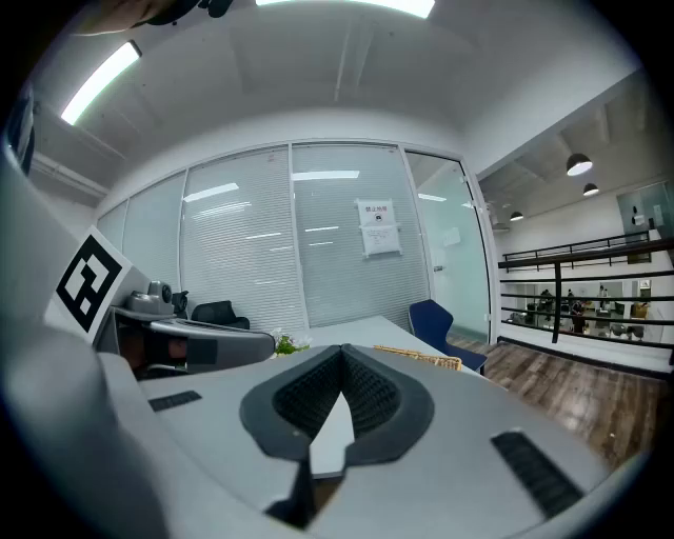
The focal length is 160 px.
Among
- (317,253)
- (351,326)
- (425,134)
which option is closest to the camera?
(351,326)

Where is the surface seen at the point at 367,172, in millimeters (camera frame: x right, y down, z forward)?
(246, -891, 1334)

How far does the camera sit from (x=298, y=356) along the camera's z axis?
0.292ft

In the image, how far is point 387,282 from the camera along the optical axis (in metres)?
1.278

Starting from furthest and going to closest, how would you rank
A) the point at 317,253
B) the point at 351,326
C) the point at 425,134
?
the point at 425,134 > the point at 317,253 > the point at 351,326

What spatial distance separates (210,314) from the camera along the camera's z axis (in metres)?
0.941

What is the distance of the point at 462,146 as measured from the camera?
156.2cm

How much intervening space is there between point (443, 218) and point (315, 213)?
1.688m

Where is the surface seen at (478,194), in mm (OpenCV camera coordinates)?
(1719, -922, 1504)

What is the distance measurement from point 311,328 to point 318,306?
0.175 m

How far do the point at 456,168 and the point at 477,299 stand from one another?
1.732 m

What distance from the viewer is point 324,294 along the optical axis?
1204mm

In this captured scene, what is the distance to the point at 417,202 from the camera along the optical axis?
1366mm

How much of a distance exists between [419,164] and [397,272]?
1337 mm

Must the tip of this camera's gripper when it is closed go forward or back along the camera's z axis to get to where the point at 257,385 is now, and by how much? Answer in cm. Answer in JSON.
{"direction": "back", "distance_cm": 5.3}

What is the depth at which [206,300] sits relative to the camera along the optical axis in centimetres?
106.0

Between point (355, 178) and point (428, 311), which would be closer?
point (428, 311)

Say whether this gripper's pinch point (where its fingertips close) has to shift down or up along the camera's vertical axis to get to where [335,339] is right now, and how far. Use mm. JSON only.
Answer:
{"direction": "down", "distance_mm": 359}

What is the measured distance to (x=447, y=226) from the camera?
187.0cm

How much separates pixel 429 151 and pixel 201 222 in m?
2.466

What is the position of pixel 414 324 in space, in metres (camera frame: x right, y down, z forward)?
(0.518, 0.397, 1.023)

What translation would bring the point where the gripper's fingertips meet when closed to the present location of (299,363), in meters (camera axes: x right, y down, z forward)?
(-0.016, 0.000, -0.027)

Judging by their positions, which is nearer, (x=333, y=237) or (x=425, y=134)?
(x=333, y=237)

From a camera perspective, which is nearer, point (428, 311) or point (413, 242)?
point (428, 311)

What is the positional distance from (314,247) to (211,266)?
34.56 inches

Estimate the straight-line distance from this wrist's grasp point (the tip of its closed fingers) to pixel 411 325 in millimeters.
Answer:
1096

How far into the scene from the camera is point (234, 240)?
1.140m
